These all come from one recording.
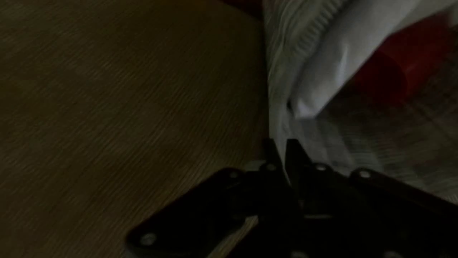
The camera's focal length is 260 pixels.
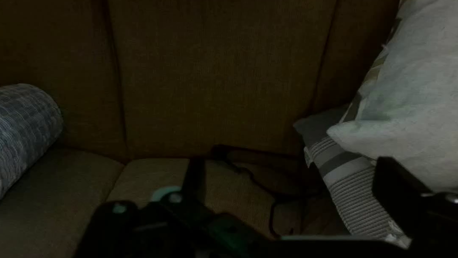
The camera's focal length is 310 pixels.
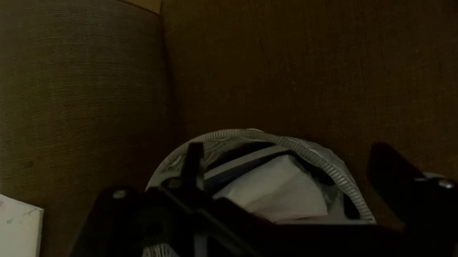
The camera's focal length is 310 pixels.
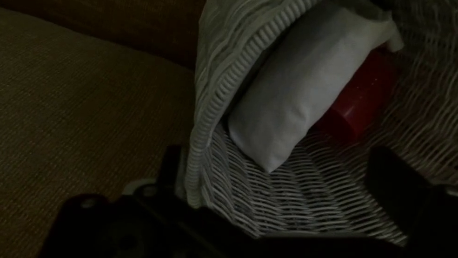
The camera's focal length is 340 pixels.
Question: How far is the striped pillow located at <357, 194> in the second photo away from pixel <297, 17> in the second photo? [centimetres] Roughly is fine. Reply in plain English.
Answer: It's about 41 centimetres.

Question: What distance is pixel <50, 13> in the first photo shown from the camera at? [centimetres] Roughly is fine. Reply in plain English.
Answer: Pixel <50, 13> in the first photo shown sits about 25 centimetres away.

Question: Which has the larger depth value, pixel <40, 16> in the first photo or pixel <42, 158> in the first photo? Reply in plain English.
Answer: Pixel <40, 16> in the first photo, by depth.

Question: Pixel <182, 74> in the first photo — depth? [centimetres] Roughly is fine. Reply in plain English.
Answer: I'd estimate 27 centimetres.

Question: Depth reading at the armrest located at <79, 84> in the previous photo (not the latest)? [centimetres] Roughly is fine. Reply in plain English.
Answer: 54 centimetres from the camera.

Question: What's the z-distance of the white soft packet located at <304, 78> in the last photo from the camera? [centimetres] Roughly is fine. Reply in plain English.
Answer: I'd say 30 centimetres.

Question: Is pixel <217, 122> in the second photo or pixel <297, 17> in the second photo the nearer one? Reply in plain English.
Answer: pixel <297, 17> in the second photo

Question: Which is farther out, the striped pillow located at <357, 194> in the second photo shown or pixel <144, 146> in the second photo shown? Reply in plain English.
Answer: The more distant is pixel <144, 146> in the second photo shown.

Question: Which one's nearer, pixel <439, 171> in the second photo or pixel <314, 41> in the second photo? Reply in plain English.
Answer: Pixel <439, 171> in the second photo.

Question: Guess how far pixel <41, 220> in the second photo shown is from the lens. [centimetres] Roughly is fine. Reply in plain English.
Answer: Roughly 75 centimetres from the viewpoint.

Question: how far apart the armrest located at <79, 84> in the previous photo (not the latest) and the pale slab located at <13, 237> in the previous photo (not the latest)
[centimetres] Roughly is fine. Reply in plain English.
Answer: About 28 centimetres.

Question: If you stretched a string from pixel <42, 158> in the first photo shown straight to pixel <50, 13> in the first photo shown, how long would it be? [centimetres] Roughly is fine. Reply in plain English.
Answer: Straight line: 15 centimetres.

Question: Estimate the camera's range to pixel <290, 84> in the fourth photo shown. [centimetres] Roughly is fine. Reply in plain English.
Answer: I'd say 31 centimetres.

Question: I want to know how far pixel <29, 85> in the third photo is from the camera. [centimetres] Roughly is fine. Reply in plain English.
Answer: 51 centimetres from the camera.

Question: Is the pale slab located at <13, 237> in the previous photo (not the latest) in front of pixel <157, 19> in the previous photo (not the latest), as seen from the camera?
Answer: yes

